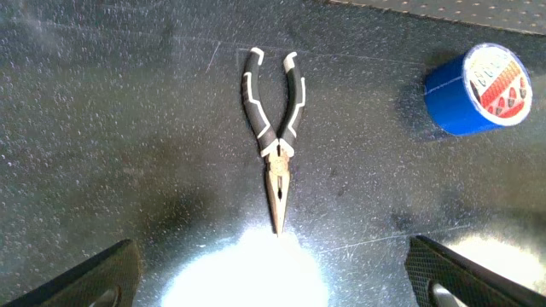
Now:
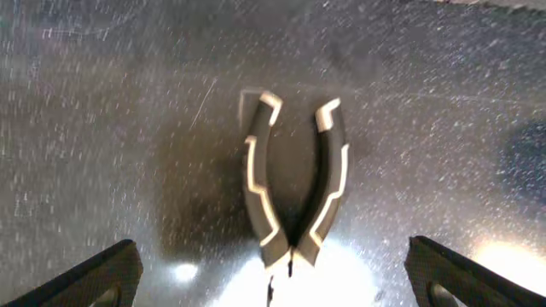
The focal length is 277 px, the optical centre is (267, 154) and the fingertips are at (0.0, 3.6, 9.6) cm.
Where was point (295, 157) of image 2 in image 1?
[273, 89]
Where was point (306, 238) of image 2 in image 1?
[286, 130]
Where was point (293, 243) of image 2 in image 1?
[279, 136]
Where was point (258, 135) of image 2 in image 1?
[252, 71]
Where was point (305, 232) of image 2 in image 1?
[285, 127]
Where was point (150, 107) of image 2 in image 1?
[179, 57]
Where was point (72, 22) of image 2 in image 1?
[123, 4]
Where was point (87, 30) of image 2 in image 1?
[134, 9]
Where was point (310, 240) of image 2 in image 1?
[288, 131]
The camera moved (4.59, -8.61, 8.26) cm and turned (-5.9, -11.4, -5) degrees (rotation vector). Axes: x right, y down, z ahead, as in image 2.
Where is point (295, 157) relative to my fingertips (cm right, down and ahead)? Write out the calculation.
In image 1: (273, 89)
Lens distortion: small
With the camera's turn undone = (273, 89) rotated by (5.9, 11.4, 5) degrees = (338, 59)
Disparity in y = 59 - 157 = -98 px
Pixels from centre = 59 - 154 = -95 px
Depth = (focal length × move down - pixels from centre × move ahead) / disparity = (277 × (-8.61) - (-95) × 8.26) / (-98) = (-2384.97 - (-784.7)) / (-98) = -1600.27 / (-98) = 16.3 cm
Right of the camera = (x - centre x) × depth / focal length = (295 - 267) × 16.3 / 277 = 1.6 cm
Down from the camera = (y - centre y) × depth / focal length = (157 - 154) × 16.3 / 277 = 0.2 cm
Offset = (right, down, depth) - fingertips = (1.6, 0.2, 16.3) - (0.0, 3.6, 9.6) = (1.6, -3.4, 6.7) cm
If I closed now, would that point be between the fingertips? no
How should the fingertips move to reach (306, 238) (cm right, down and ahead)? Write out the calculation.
In image 1: (286, 130)
Lens distortion: small
With the camera's turn undone = (286, 130) rotated by (5.9, 11.4, 5) degrees = (347, 104)
Disparity in y = 104 - 238 = -134 px
Pixels from centre = 104 - 154 = -50 px
Depth = (focal length × move down - pixels from centre × move ahead) / disparity = (277 × (-8.61) - (-50) × 8.26) / (-134) = (-2384.97 - (-413)) / (-134) = -1971.97 / (-134) = 14.7 cm
Right of the camera = (x - centre x) × depth / focal length = (306 - 267) × 14.7 / 277 = 2.1 cm
Down from the camera = (y - centre y) × depth / focal length = (238 - 154) × 14.7 / 277 = 4.5 cm
Offset = (right, down, depth) - fingertips = (2.1, 4.5, 14.7) - (0.0, 3.6, 9.6) = (2.1, 0.9, 5.1) cm
If I closed now, would that point be between the fingertips? no
